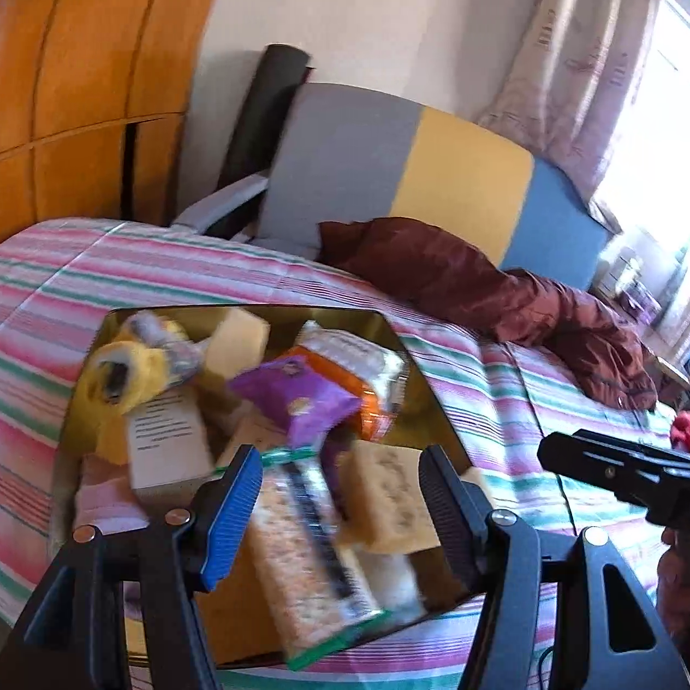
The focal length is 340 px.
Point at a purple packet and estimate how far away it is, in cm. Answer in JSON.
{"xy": [297, 398], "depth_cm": 19.1}
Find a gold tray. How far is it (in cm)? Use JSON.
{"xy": [242, 639], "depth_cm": 11.5}
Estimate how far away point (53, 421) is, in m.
0.21
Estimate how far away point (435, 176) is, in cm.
84.3
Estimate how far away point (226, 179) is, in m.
0.96
